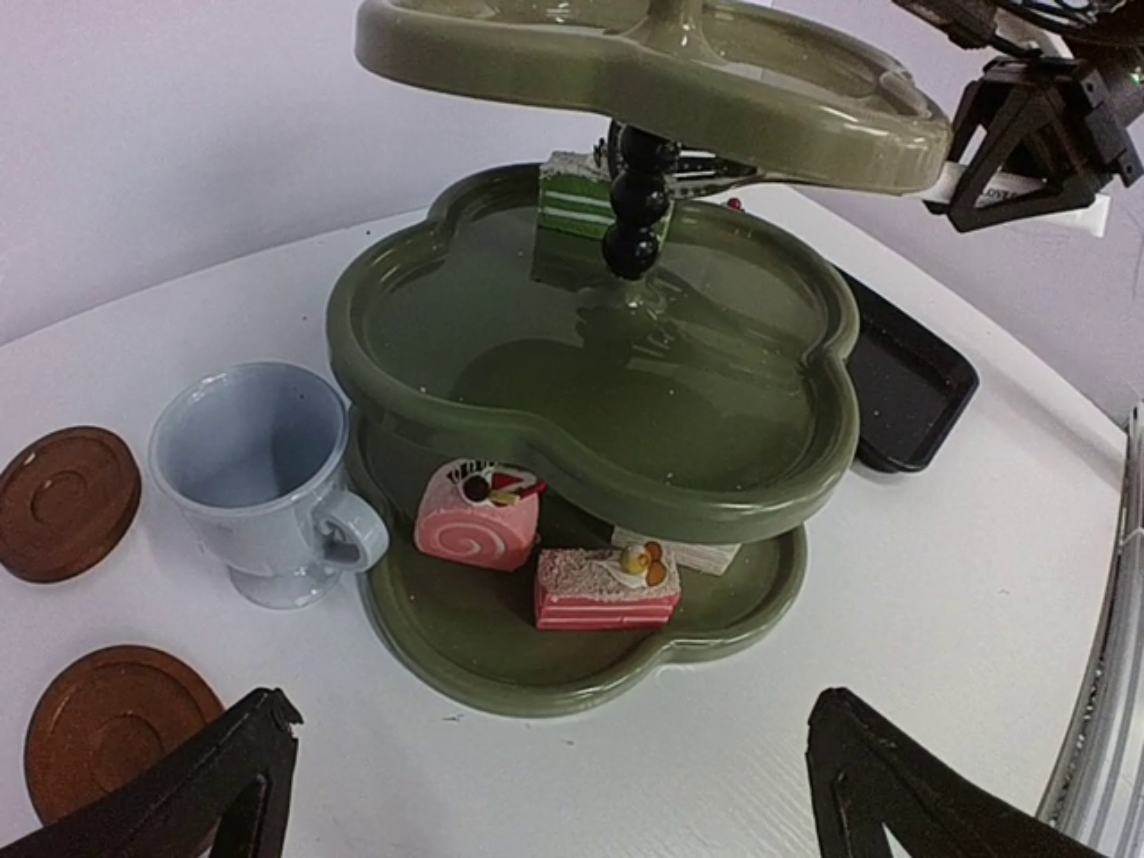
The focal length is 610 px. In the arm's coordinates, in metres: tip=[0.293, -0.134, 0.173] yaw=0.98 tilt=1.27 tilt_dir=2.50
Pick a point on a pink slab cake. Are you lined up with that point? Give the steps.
Pink slab cake: at (606, 592)
Going straight down, the gripper lands at: (493, 843)
Gap right in the picture ≈ 0.045 m
Gap up in the picture ≈ 0.109 m
Picture right, in the arm's axes = (cos(yaw), sin(yaw)) = (cos(0.98), sin(0.98)) = (0.557, 0.830)
Picture up, in the arm's axes = (-sin(yaw), cos(yaw)) = (-0.830, 0.557)
Move = gap right * picture right + gap up * picture up = 0.045 * (0.557, 0.830) + 0.109 * (-0.830, 0.557) = (-0.065, 0.098) m
Goal = tip + move = (0.293, -0.134) + (-0.065, 0.098) = (0.228, -0.036) m
Distance to move = sqrt((-0.065)^2 + 0.098^2) = 0.118 m
Lined up (within 0.02 m)? 0.118 >= 0.02, so no
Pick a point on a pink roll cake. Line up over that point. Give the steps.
Pink roll cake: at (478, 515)
Going straight down, the gripper lands at: (493, 843)
Gap right in the picture ≈ -0.017 m
Gap up in the picture ≈ 0.138 m
Picture right, in the arm's axes = (cos(yaw), sin(yaw)) = (cos(0.98), sin(0.98)) = (0.557, 0.830)
Picture up, in the arm's axes = (-sin(yaw), cos(yaw)) = (-0.830, 0.557)
Move = gap right * picture right + gap up * picture up = -0.017 * (0.557, 0.830) + 0.138 * (-0.830, 0.557) = (-0.124, 0.063) m
Goal = tip + move = (0.293, -0.134) + (-0.124, 0.063) = (0.169, -0.071) m
Distance to move = sqrt((-0.124)^2 + 0.063^2) = 0.139 m
Lined up already (within 0.02 m)? 0.139 >= 0.02, so no
